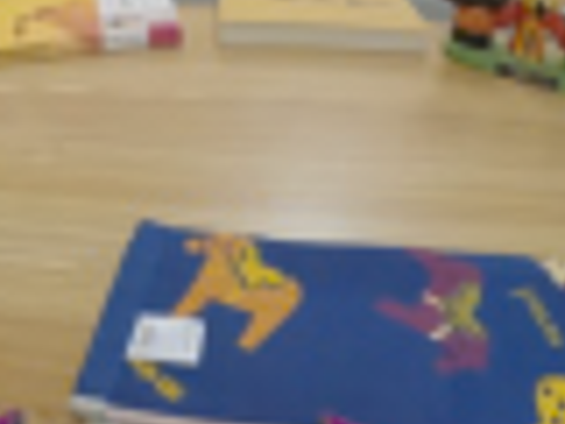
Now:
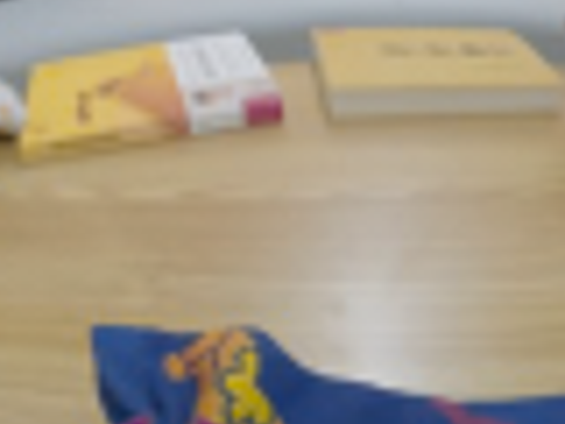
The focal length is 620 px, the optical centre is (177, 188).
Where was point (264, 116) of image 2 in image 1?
[164, 39]
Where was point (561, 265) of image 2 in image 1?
[391, 157]
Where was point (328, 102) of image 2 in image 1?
[219, 32]
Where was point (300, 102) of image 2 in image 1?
[198, 32]
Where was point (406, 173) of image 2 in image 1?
[274, 86]
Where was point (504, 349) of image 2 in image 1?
[325, 206]
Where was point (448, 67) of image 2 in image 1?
[329, 11]
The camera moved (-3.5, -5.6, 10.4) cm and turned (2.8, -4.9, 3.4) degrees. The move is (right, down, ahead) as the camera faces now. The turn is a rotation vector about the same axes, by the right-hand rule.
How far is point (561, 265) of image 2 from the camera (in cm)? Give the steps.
Same point in image 1: (391, 157)
Lens distortion: too large to triangulate
Depth by eye: about 30.7 cm
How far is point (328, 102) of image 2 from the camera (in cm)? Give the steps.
Same point in image 1: (219, 32)
Lens distortion: small
Without the rotation = (219, 32) rotated by (-2.8, 4.9, -3.4) degrees = (263, 59)
Shift in x = 263 - 328 = -65 px
Pixels from centre = 263 - 177 = 86 px
Depth = (focal length * move right - pixels from centre * move ahead) / shift = (620 * (-3.5) - 86 * 10.4) / (-65) = (-2170 - 894.4) / (-65) = -3064.4 / (-65) = 47.1 cm
